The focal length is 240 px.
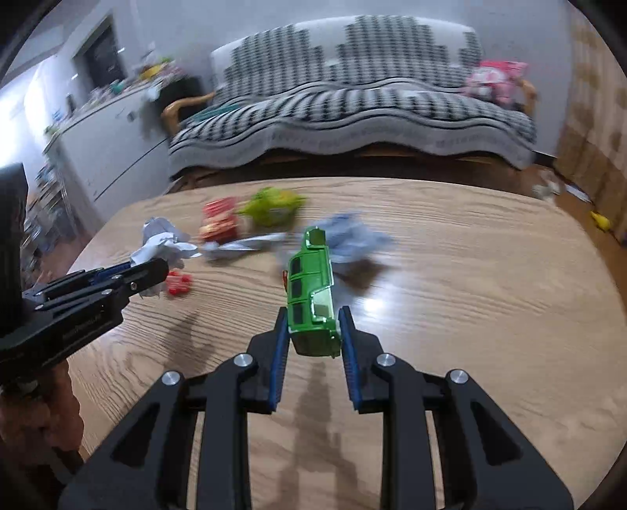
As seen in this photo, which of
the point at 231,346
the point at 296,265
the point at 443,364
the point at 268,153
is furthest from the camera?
the point at 268,153

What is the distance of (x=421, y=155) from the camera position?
75.1 cm

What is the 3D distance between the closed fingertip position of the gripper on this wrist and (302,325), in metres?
0.027

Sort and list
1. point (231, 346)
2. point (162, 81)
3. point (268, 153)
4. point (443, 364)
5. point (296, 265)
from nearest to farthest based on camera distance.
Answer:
point (296, 265)
point (443, 364)
point (231, 346)
point (268, 153)
point (162, 81)

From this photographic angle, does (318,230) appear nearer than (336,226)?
Yes

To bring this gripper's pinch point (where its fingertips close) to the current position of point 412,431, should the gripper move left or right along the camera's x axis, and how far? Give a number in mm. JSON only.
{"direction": "right", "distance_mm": 25}

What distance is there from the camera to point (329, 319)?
106 mm

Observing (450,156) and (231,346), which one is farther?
(450,156)

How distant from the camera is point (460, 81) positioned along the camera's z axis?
2.714 feet

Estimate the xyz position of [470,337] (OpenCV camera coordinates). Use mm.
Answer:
(146, 74, 182)

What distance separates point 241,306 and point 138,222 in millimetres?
404

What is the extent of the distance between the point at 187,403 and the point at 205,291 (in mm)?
234

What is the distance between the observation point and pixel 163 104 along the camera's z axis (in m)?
1.117

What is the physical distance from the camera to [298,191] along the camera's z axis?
0.390 m

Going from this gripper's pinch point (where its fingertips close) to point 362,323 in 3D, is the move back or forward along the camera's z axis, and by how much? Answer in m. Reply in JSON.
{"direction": "forward", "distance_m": 0.088}

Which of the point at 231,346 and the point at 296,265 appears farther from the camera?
the point at 231,346

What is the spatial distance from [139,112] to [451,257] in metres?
1.784

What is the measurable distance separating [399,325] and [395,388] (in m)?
0.156

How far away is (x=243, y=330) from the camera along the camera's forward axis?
0.231 meters

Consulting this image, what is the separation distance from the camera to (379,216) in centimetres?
31.5

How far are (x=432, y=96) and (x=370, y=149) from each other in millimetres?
345

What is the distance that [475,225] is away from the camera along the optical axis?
0.274 metres

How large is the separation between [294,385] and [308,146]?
80.3 cm

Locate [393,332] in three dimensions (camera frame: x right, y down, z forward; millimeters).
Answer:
(73, 68, 205)

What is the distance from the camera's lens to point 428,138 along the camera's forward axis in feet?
2.263

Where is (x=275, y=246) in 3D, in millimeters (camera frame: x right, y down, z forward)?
(-50, -15, 309)

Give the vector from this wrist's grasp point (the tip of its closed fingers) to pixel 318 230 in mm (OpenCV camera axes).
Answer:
(2, -53, 16)
